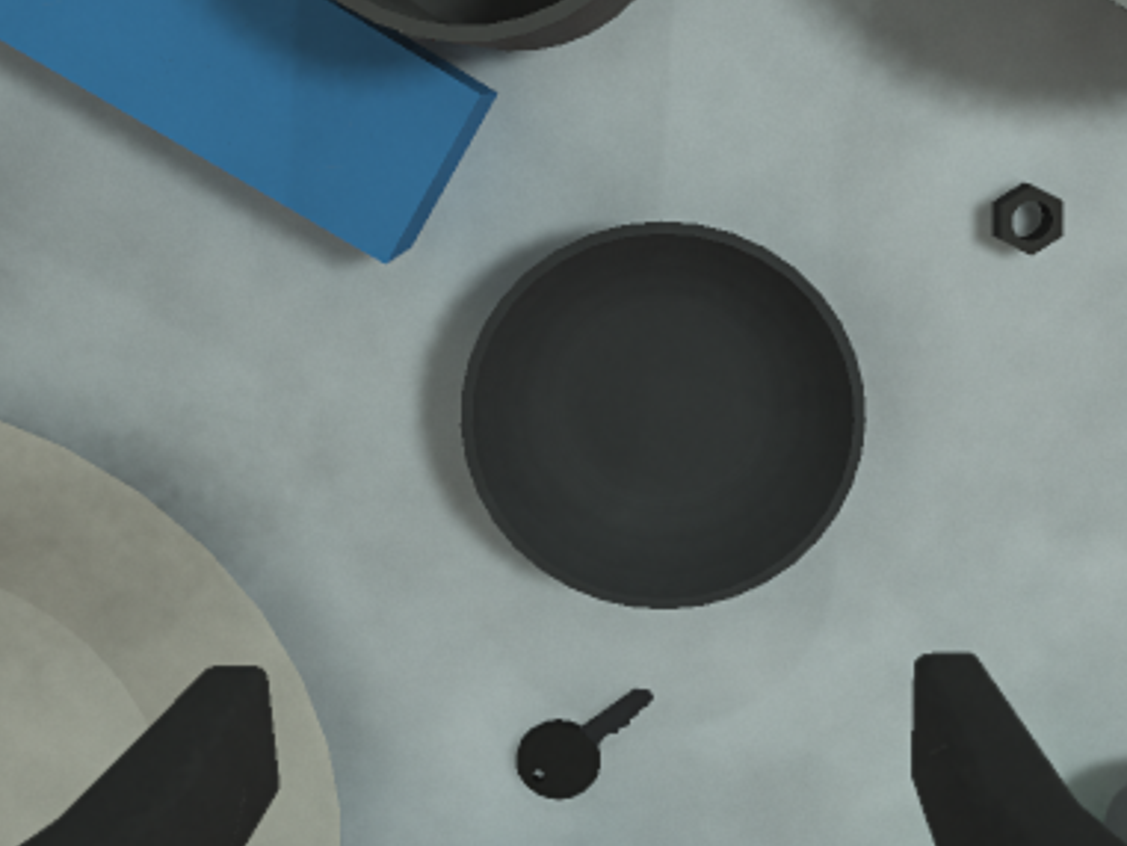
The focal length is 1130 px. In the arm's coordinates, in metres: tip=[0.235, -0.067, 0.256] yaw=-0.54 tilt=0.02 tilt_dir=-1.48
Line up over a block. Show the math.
Block: at (193, 28)
Spot straight below the gripper: (642, 313)
Offset right in the picture ≈ -0.100 m
Offset up in the picture ≈ 0.074 m
Picture right, in the arm's axes = (cos(yaw), sin(yaw)) = (cos(-0.54), sin(-0.54)) = (0.858, -0.514)
Picture up, in the arm's axes = (-sin(yaw), cos(yaw)) = (0.514, 0.858)
Move = offset right * picture right + offset up * picture up = -0.100 * (0.858, -0.514) + 0.074 * (0.514, 0.858) = (-0.048, 0.115) m
Goal = tip + move = (0.235, -0.067) + (-0.048, 0.115) = (0.187, 0.048) m
Distance to move = sqrt((-0.048)^2 + 0.115^2) = 0.125 m
Already lined up (within 0.02 m)? 0.125 >= 0.02, so no
